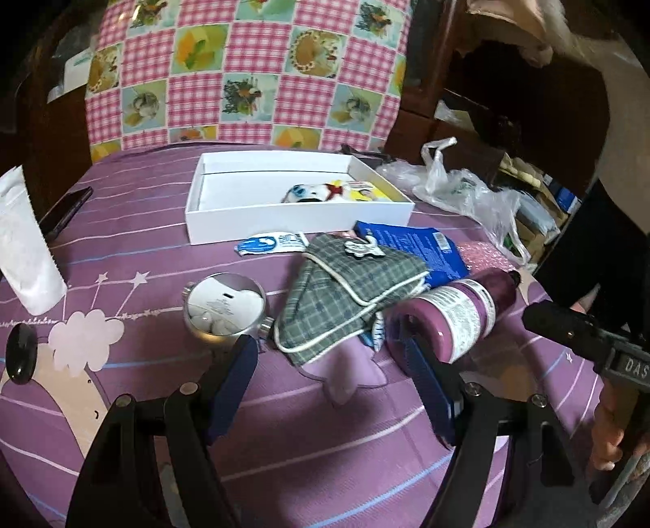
Since the grey plaid pouch won't move, the white box at (238, 189) must go to the right in the image to meet it.
The answer for where the white box at (238, 189) is vertically in the image relative to the grey plaid pouch is up.
the grey plaid pouch is the destination; in depth from the camera, the white box at (238, 189) goes closer
